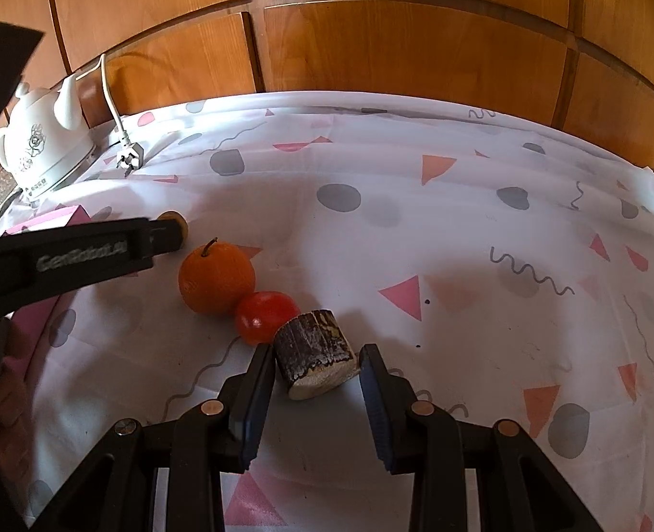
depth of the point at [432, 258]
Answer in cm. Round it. Around 17 cm.
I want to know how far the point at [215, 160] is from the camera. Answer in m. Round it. Roughly 0.22 m.
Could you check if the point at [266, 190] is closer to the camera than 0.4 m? Yes.
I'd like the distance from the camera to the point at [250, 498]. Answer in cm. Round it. Its depth is about 9 cm.
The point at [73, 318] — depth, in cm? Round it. 14 cm or so.
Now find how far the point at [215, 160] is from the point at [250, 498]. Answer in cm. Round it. 23 cm or so.
